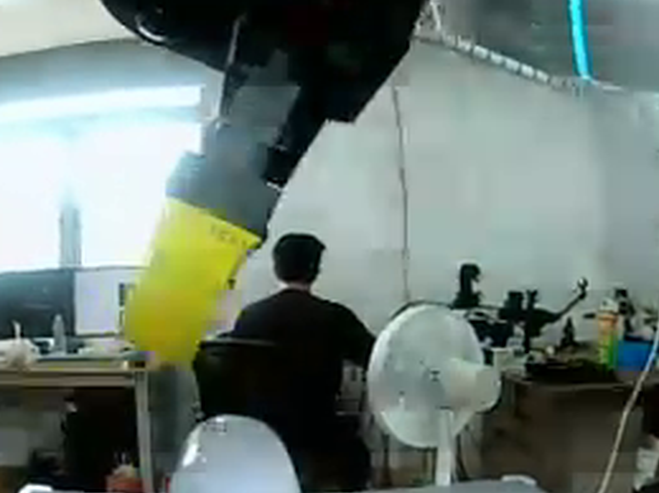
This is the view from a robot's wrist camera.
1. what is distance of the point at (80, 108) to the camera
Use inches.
approximately 112.5 inches
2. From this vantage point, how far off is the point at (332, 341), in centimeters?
approximately 186.4 centimeters
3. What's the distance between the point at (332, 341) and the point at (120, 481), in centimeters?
approximately 103.5 centimeters
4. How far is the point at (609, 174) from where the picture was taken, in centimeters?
approximately 317.2 centimeters
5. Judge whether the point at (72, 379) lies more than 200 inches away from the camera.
no
